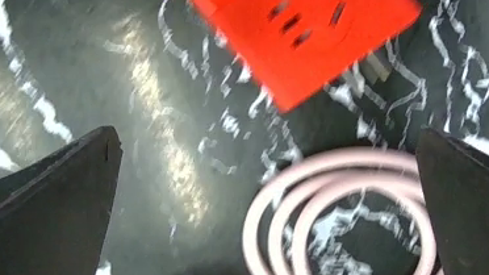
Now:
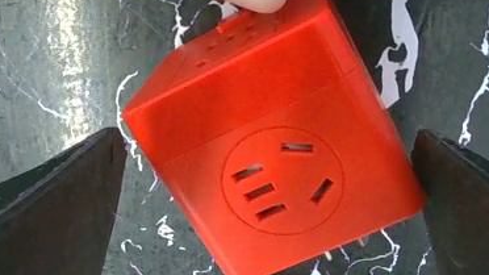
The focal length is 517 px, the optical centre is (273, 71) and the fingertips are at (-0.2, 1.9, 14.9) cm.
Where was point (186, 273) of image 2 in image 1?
[257, 154]
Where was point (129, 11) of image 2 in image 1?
out of view
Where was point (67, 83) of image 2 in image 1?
[122, 22]
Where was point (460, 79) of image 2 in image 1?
out of view
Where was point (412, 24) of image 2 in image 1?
out of view
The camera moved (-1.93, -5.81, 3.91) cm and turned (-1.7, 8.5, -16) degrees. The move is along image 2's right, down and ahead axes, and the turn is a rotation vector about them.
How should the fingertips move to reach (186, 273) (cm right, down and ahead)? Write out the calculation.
Same point in image 1: (257, 154)
Lens distortion: small
Corrected for the turn = (257, 154) rotated by (1.7, -8.5, 16) degrees = (160, 121)
Parallax in y = 121 − 273 = -152 px
Pixels from centre = 121 − 71 = 50 px
Depth = (focal length × move down − pixels from centre × move ahead) ÷ parallax = (517 × (-5.81) − 50 × 3.91) ÷ (-152) = (-3003.77 − 195.5) ÷ (-152) = -3199.27 ÷ (-152) = 21.0 cm
Right of the camera = (x − centre x) × depth ÷ focal length = (186 − 273) × 21.0 ÷ 517 = -3.5 cm
Down from the camera = (y − centre y) × depth ÷ focal length = (273 − 71) × 21.0 ÷ 517 = 8.2 cm
Offset = (right, down, depth) − fingertips = (-3.5, 8.2, 21.0) − (-0.2, 1.9, 14.9) = (-3.3, 6.3, 6.1) cm
Would the fingertips close on that exact spot? no
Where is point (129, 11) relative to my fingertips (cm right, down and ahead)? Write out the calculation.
Same point in image 1: out of view, so can't triangulate
Estimated depth ≈ 17.9 cm
Right of the camera = (x − centre x) × depth ÷ focal length = (129 − 273) × 17.9 ÷ 517 = -5.0 cm
Down from the camera = (y − centre y) × depth ÷ focal length = (11 − 71) × 17.9 ÷ 517 = -2.1 cm
Offset = (right, down, depth) − fingertips = (-5.0, -2.1, 17.9) − (-0.2, 1.9, 14.9) = (-4.8, -4.0, 3.0) cm
Would the fingertips close on that exact spot? no
